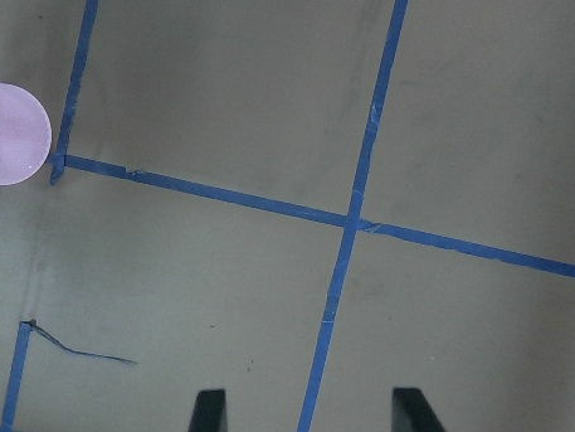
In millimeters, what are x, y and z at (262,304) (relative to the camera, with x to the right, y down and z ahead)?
(-21, 74, 488)

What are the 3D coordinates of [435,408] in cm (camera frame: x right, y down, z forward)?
(12.4, 16.2, 49.6)

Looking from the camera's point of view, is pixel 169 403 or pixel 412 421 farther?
pixel 169 403

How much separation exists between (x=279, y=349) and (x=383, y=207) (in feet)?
0.48

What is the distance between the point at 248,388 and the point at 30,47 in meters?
0.34

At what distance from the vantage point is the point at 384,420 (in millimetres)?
496

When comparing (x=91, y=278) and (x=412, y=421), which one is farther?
(x=91, y=278)

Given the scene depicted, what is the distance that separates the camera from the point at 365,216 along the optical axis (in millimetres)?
483

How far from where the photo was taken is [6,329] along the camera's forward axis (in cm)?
48.6

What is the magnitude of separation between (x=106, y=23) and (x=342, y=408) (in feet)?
1.23

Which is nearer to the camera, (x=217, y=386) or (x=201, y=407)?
(x=201, y=407)

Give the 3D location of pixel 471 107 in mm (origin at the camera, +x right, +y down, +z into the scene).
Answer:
(148, -88, 478)

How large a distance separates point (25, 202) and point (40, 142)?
6.5 centimetres

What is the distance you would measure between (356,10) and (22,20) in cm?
27.2

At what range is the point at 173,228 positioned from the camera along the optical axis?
0.48 meters

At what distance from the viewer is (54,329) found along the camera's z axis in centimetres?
48.6

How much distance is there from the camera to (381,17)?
0.47 m

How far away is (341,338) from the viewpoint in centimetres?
49.0

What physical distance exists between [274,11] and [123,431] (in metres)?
0.37

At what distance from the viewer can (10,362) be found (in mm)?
488

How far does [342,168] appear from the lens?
0.48 m
